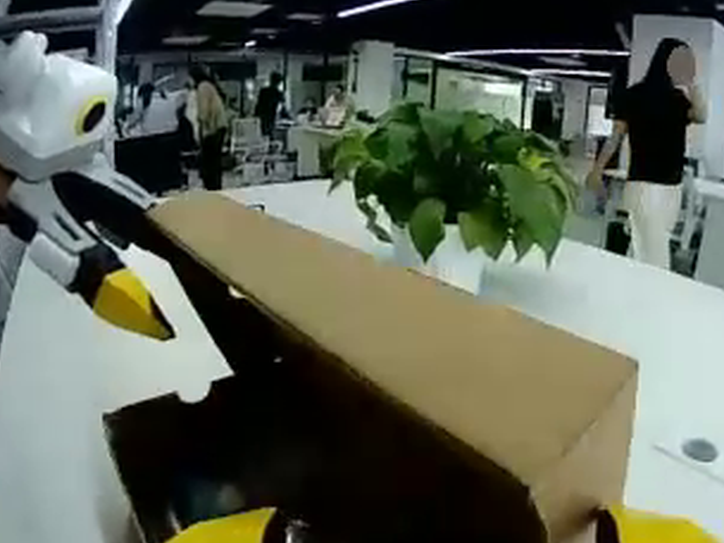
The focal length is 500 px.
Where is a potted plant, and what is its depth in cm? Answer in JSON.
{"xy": [465, 184], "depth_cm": 64.6}
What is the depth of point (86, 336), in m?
0.57
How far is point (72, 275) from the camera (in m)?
0.19
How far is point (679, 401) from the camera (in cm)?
52.4
